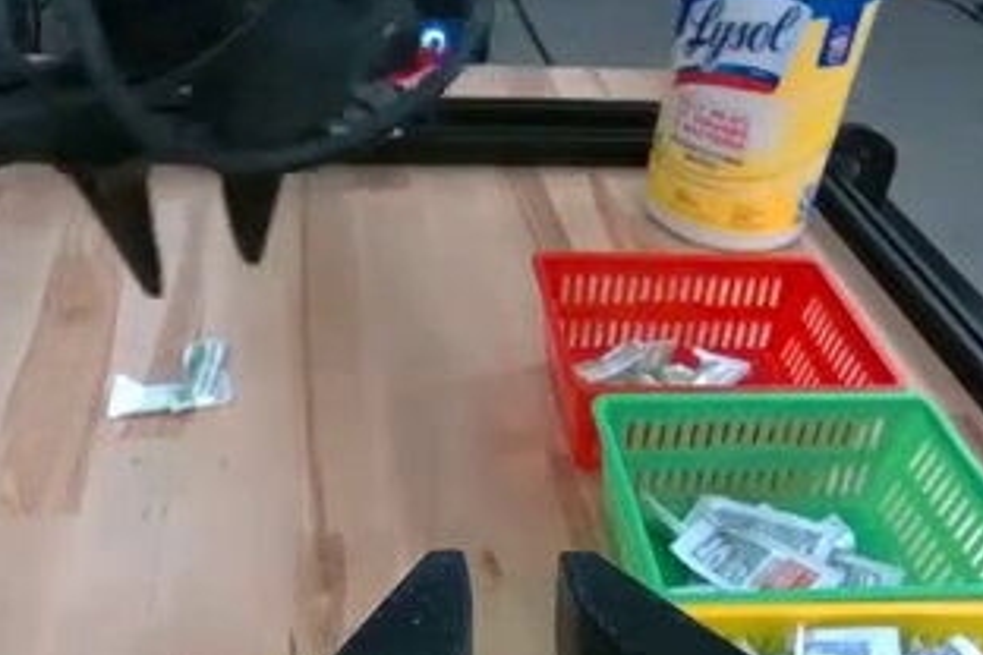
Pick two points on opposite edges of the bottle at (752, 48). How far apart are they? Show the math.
Actual size ≈ 10.1 cm
Edge pixels: (679, 33), (855, 70)
Size in pixels = √((855 − 679)² + (70 − 33)²) = 180 px
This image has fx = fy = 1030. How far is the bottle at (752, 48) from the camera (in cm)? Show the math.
Distance = focal length × actual size ÷ size in pixels = 1030 × 10.1 ÷ 180 = 57.8 cm
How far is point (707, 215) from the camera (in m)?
0.633
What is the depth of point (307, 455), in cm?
47.3
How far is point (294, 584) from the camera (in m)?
0.414
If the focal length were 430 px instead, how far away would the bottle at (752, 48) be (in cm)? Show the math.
Distance = focal length × actual size ÷ size in pixels = 430 × 10.1 ÷ 180 = 24.1 cm
